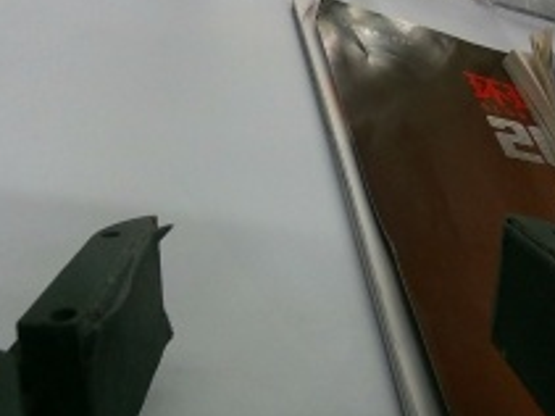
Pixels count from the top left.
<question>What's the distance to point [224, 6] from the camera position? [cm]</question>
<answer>21.4 cm</answer>
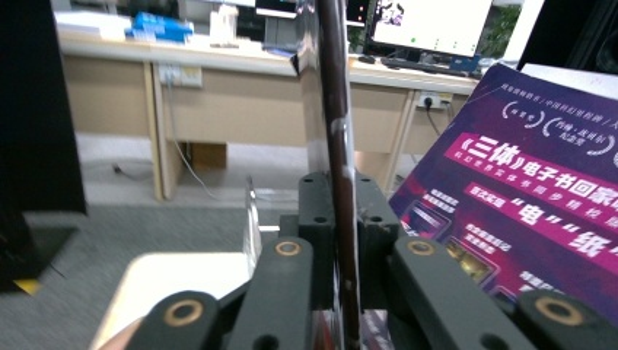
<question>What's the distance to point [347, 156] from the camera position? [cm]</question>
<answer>7.3 cm</answer>
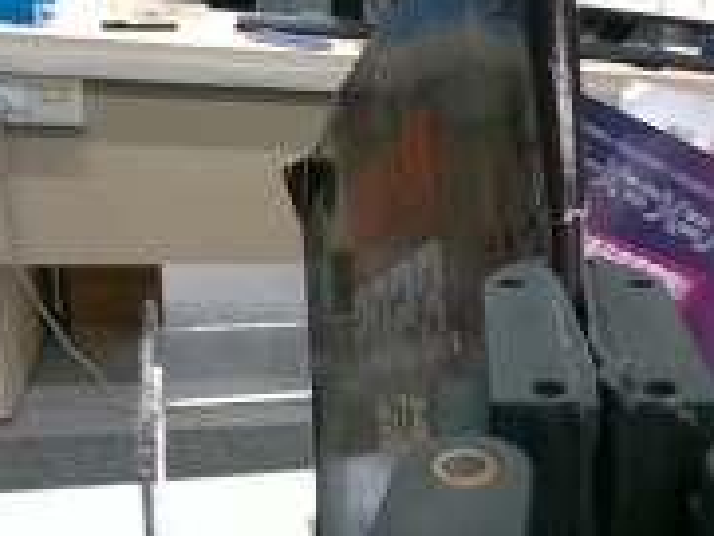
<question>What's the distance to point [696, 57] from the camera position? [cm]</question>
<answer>191.6 cm</answer>
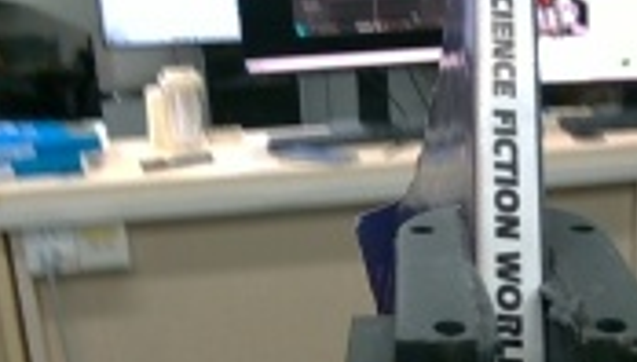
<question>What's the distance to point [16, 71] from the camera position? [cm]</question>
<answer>494.9 cm</answer>
